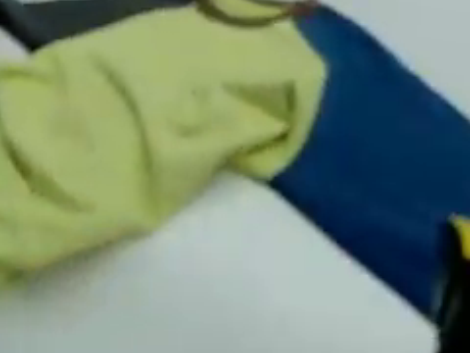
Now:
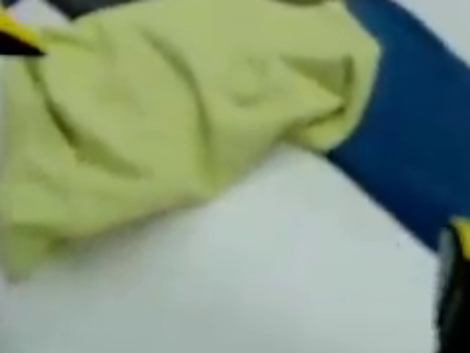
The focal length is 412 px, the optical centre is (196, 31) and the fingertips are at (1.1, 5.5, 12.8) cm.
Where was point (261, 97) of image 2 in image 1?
[203, 126]
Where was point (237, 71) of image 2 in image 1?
[182, 101]
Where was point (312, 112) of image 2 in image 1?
[252, 140]
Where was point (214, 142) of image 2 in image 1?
[157, 173]
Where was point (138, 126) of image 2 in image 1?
[85, 159]
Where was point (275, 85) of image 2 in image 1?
[216, 114]
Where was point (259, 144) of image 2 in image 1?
[200, 174]
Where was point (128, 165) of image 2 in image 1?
[70, 200]
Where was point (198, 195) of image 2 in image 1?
[142, 226]
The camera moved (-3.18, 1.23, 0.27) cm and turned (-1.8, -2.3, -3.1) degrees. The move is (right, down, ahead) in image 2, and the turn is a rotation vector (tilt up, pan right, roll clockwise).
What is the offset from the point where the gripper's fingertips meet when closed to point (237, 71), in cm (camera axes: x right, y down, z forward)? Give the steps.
Same point in image 1: (182, 101)
Lens distortion: small
Corrected for the turn = (182, 101) rotated by (1.8, 2.3, 3.1) degrees = (195, 87)
Shift in x = 195 - 237 = -42 px
Pixels from centre = 195 - 196 = -1 px
Depth = (focal length * move right - pixels from centre * move ahead) / shift = (412 * (-3.18) - (-1) * 0.27) / (-42) = (-1310.16 - (-0.27)) / (-42) = -1309.89 / (-42) = 31.2 cm
Right of the camera = (x - centre x) * depth / focal length = (237 - 196) * 31.2 / 412 = 3.1 cm
Down from the camera = (y - centre y) * depth / focal length = (71 - 31) * 31.2 / 412 = 3.0 cm
Offset = (right, down, depth) - fingertips = (3.1, 3.0, 31.2) - (1.1, 5.5, 12.8) = (2.0, -2.5, 18.4) cm
Between the fingers? no
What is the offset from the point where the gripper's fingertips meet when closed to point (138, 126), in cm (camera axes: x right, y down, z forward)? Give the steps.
Same point in image 1: (85, 159)
Lens distortion: too large to triangulate
Depth by eye ~ 29.0 cm
Right of the camera ~ -4.2 cm
Down from the camera ~ 6.9 cm
Offset = (right, down, depth) - fingertips = (-4.2, 6.9, 29.0) - (1.1, 5.5, 12.8) = (-5.3, 1.4, 16.2) cm
Between the fingers? no
